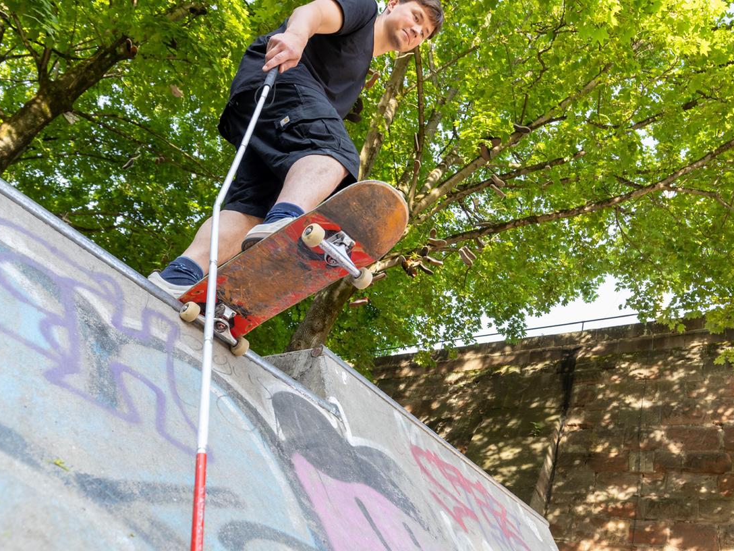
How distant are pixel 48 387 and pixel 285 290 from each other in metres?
1.07

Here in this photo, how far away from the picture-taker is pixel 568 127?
26.9 feet

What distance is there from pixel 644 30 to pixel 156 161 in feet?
23.5

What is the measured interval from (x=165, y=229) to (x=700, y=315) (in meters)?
8.41

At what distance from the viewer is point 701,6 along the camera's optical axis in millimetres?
6888

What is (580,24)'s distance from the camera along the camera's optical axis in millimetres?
6334

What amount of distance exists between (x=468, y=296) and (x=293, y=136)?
9.39 m

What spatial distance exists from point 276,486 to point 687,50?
6738 millimetres

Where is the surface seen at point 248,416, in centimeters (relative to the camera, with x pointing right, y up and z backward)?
(-40, -47, -214)

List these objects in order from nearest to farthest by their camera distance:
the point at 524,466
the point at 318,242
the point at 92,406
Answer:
the point at 92,406 → the point at 318,242 → the point at 524,466

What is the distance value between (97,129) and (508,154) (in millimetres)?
6954

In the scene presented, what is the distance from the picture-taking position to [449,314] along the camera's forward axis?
1255cm

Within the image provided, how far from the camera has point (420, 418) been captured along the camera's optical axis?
1340cm

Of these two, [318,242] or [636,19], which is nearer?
[318,242]

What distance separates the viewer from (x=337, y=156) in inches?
103

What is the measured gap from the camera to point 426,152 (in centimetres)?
997

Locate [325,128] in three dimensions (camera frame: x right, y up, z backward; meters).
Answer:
(-0.17, 0.61, -2.67)

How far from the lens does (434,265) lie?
8.51m

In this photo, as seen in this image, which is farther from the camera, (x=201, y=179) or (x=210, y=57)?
(x=201, y=179)

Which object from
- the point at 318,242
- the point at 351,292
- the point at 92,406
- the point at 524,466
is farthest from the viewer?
the point at 524,466

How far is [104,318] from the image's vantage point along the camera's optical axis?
183 cm

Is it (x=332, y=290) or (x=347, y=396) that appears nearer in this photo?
(x=347, y=396)

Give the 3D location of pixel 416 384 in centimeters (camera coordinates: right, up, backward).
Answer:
(112, -246, -1441)
